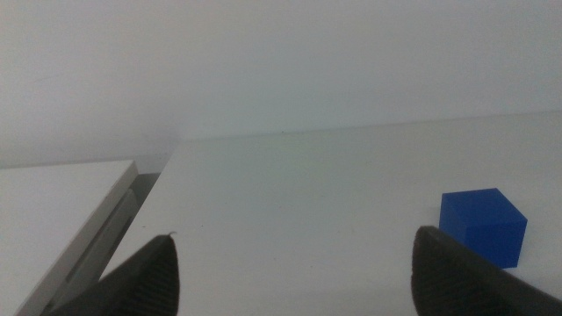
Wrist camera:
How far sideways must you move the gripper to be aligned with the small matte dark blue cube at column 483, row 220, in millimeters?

right by 158mm

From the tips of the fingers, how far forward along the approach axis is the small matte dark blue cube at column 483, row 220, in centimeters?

~17.9cm

